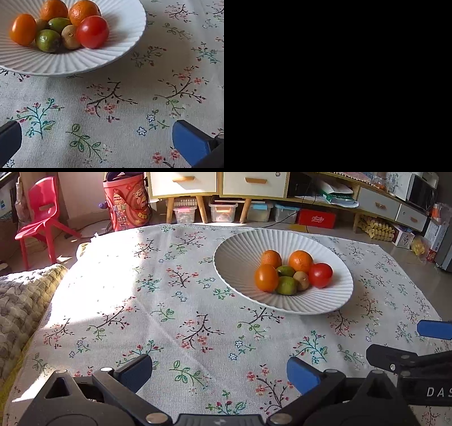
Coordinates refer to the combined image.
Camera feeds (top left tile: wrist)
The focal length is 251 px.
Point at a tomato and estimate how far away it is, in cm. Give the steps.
Pixel: (93, 32)
Opposite edges: (82, 46), (104, 18)
Apparent size = √((104 − 82)² + (46 − 18)²) = 36 px
True size ≈ 3.8 cm
Depth = focal length × true size ÷ apparent size = 251 × 3.8 ÷ 36 = 26.5 cm
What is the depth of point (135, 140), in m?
0.227
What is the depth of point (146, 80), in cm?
28.2
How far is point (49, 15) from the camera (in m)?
0.317
